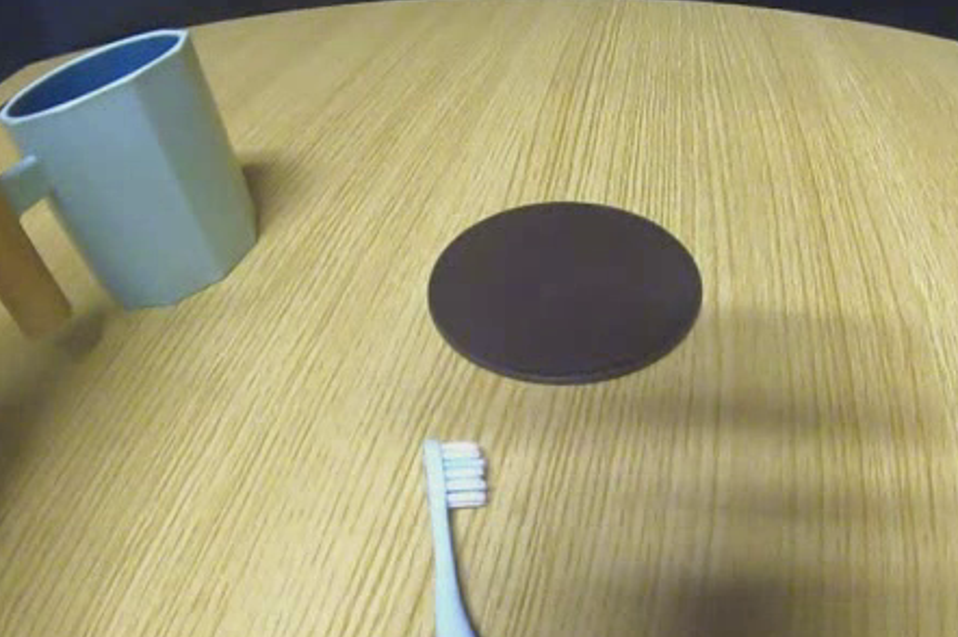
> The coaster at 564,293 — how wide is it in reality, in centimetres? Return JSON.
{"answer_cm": 8.4}
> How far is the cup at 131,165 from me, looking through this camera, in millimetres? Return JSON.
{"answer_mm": 183}
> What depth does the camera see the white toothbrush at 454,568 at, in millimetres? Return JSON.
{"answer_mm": 153}
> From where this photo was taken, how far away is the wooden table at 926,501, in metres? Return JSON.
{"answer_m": 0.145}
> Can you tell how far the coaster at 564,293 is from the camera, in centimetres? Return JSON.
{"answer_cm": 20.6}
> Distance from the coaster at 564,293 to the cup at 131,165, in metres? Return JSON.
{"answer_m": 0.141}
